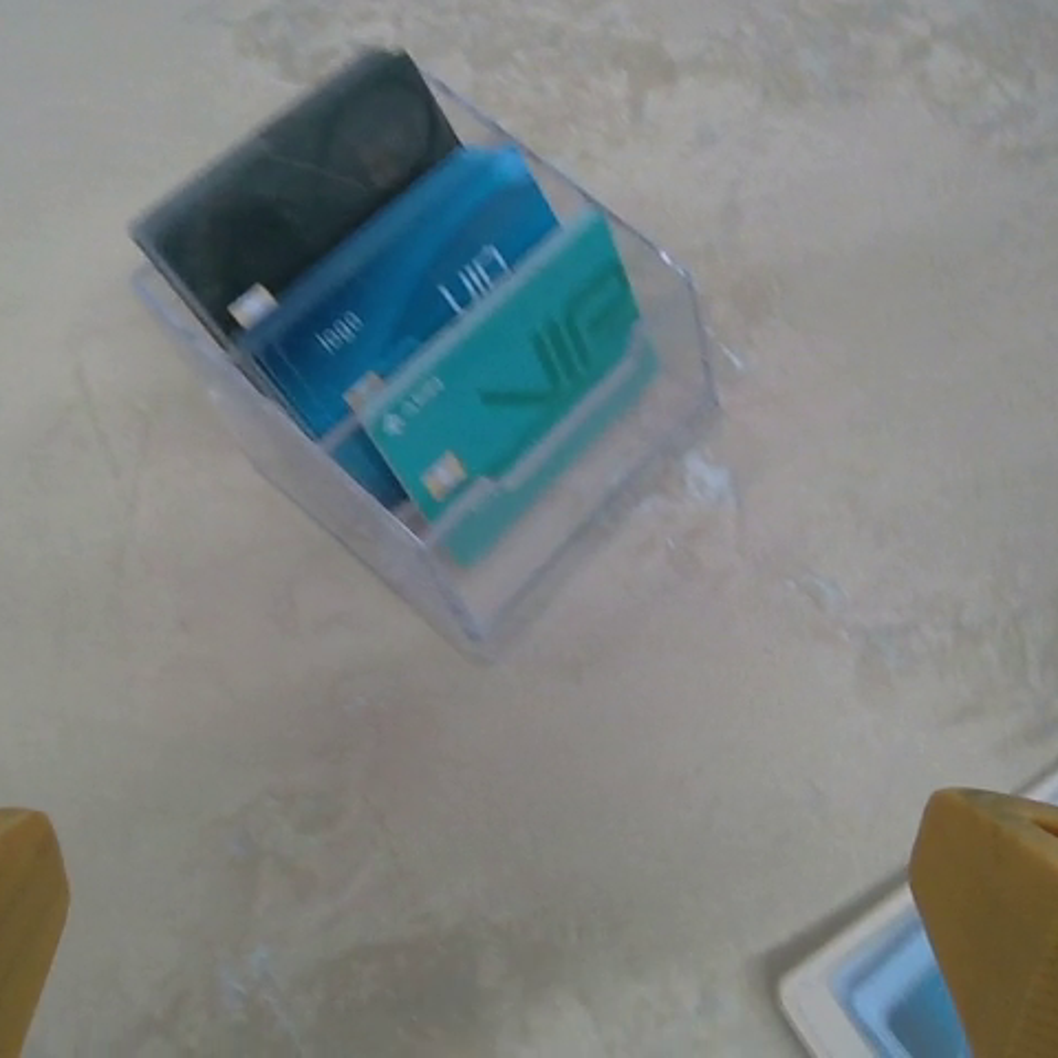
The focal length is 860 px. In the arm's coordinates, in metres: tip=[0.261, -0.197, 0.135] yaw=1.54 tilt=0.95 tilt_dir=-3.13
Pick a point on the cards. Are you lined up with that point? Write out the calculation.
Cards: at (413, 375)
Where the gripper would land if lowered vertically: (507, 916)
Offset right in the image ≈ -0.019 m
Offset up in the image ≈ 0.113 m
Image right, in the arm's axes = (cos(yaw), sin(yaw)) = (cos(1.54), sin(1.54)) = (0.031, 1.000)
Image up, in the arm's axes = (-sin(yaw), cos(yaw)) = (-1.000, 0.031)
Move = offset right × image right + offset up × image up = -0.019 × (0.031, 1.000) + 0.113 × (-1.000, 0.031) = (-0.114, -0.015) m
Goal = tip + move = (0.261, -0.197) + (-0.114, -0.015) = (0.147, -0.212) m
Length of the move = √((-0.114)² + (-0.015)²) = 0.115 m
Lined up (within 0.02 m)? 0.115 ≥ 0.02, so no
